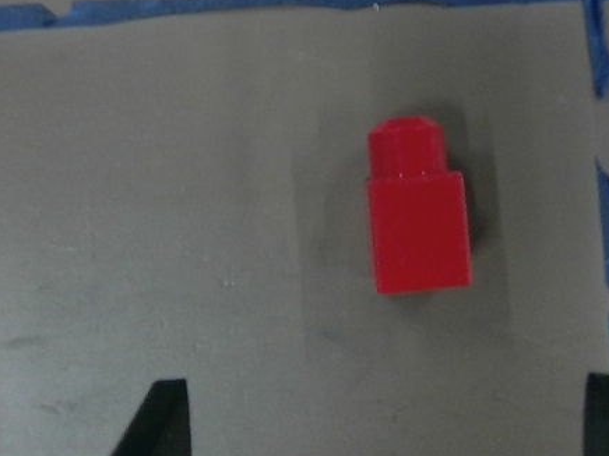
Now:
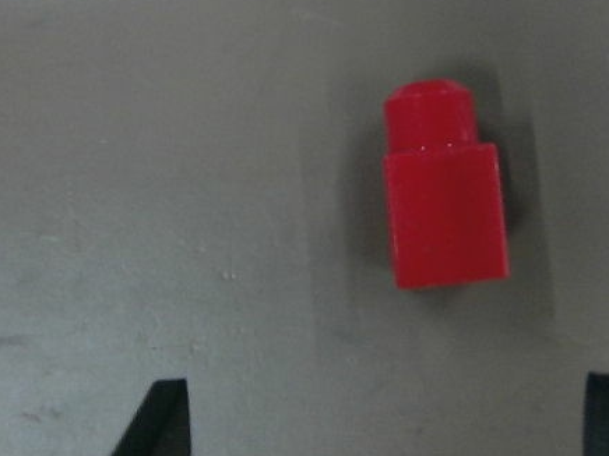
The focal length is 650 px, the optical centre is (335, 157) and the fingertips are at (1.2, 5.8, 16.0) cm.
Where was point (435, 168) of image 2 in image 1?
[411, 192]
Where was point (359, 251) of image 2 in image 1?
[344, 262]
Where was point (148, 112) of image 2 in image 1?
[159, 138]
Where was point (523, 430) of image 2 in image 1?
[483, 416]
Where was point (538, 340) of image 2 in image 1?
[496, 339]
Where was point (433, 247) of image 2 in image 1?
[408, 259]
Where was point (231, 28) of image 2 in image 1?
[234, 66]
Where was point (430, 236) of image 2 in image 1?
[406, 249]
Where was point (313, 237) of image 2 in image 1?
[304, 250]
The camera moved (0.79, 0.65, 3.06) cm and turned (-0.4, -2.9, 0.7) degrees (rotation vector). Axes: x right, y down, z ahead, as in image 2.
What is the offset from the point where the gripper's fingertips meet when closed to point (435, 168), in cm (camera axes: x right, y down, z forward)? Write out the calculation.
Same point in image 1: (411, 192)
Lens distortion: small
With the camera's turn undone = (411, 192) rotated by (0.4, 2.9, -0.7) degrees = (445, 187)
Shift in y = 187 - 168 = 19 px
Pixels from centre = 187 - 157 = 30 px
Depth = (focal length * move down - pixels from centre * move ahead) / shift = (650 * 0.65 - 30 * 3.06) / 19 = (422.5 - 91.8) / 19 = 330.7 / 19 = 17.4 cm
Right of the camera = (x - centre x) * depth / focal length = (435 - 335) * 17.4 / 650 = 2.7 cm
Down from the camera = (y - centre y) * depth / focal length = (168 - 157) * 17.4 / 650 = 0.3 cm
Offset = (right, down, depth) - fingertips = (2.7, 0.3, 17.4) - (1.2, 5.8, 16.0) = (1.5, -5.5, 1.4) cm
If I closed now, would that point be between the fingertips? no
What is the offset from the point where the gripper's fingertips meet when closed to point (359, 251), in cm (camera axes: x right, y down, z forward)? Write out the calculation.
Same point in image 1: (344, 262)
Lens distortion: small
With the camera's turn undone = (344, 262) rotated by (0.4, 2.9, -0.7) degrees = (378, 257)
Shift in x = 378 - 359 = 19 px
Pixels from centre = 378 - 335 = 43 px
Depth = (focal length * move right - pixels from centre * move ahead) / shift = (650 * 0.79 - 43 * 3.06) / 19 = (513.5 - 131.58) / 19 = 381.92 / 19 = 20.1 cm
Right of the camera = (x - centre x) * depth / focal length = (359 - 335) * 20.1 / 650 = 0.7 cm
Down from the camera = (y - centre y) * depth / focal length = (251 - 157) * 20.1 / 650 = 2.9 cm
Offset = (right, down, depth) - fingertips = (0.7, 2.9, 20.1) - (1.2, 5.8, 16.0) = (-0.5, -2.9, 4.1) cm
If I closed now, would that point be between the fingertips? no
